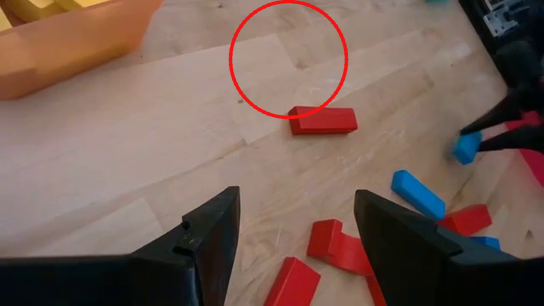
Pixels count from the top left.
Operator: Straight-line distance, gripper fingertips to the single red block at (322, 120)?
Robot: roughly 17.7 cm
